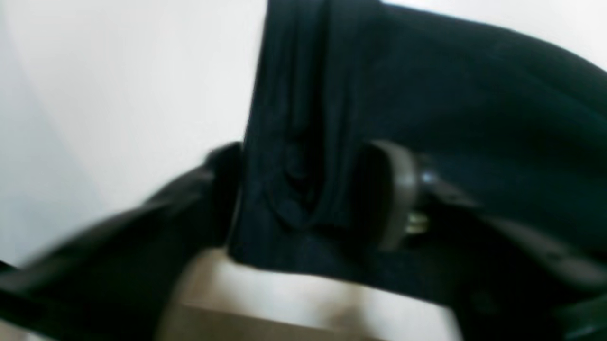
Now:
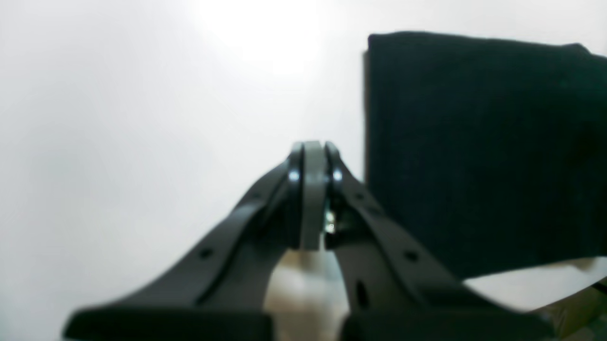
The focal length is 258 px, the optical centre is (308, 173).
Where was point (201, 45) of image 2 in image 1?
out of view
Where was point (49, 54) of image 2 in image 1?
out of view
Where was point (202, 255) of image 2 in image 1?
on the gripper
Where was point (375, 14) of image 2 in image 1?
out of view
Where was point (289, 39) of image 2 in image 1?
out of view
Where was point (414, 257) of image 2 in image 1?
on the gripper
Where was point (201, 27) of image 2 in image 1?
out of view
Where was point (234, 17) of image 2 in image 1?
out of view
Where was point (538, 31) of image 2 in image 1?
out of view
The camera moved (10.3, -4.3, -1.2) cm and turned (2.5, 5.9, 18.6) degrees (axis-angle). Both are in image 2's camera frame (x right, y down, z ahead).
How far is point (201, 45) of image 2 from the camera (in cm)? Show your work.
Match in image 1: out of view, so can't triangulate
Estimated depth ~ 13.4 cm
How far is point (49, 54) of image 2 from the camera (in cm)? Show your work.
Match in image 1: out of view, so can't triangulate
Estimated depth ~ 12.5 cm
